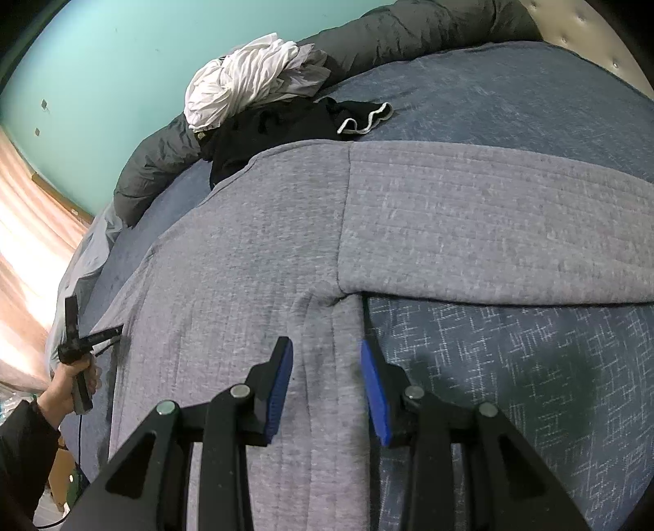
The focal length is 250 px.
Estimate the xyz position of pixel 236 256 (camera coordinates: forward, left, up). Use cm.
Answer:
(28.7, 11.0, 2.6)

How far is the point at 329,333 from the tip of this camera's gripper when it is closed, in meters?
0.05

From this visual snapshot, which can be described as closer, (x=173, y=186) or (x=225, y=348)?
(x=225, y=348)

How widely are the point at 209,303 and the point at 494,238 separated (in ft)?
0.96

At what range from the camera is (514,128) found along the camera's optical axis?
0.651 ft

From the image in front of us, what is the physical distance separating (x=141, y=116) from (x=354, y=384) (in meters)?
1.46

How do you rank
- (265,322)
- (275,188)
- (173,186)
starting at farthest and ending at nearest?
(173,186) > (275,188) > (265,322)

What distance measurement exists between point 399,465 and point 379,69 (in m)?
0.78

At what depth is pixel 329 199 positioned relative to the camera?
25.4cm

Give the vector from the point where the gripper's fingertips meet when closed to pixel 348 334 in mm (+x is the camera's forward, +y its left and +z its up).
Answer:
(44, -13, -3)

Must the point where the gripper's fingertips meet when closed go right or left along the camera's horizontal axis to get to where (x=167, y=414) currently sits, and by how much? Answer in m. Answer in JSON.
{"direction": "left", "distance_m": 0.053}

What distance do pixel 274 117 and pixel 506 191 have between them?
1.569ft

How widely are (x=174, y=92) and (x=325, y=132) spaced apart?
103.8 centimetres

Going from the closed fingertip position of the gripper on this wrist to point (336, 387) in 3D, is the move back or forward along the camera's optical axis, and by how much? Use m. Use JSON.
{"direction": "forward", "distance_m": 0.022}

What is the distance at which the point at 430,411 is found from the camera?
0.217 ft

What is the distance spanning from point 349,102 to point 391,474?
481 millimetres

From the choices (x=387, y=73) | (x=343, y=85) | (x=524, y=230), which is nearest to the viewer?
(x=524, y=230)

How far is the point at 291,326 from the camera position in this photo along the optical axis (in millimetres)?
196

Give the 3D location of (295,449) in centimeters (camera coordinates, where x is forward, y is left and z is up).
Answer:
(13.9, 2.1, -11.5)

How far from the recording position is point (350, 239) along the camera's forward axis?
0.712 ft

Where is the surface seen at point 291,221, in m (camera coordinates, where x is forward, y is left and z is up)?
(0.263, 0.039, 0.061)

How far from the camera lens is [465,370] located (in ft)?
0.43

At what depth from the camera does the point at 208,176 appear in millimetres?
578

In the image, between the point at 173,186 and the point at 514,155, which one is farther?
the point at 173,186

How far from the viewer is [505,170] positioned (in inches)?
6.92

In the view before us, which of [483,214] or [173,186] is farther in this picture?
[173,186]

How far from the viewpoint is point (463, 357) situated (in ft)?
0.45
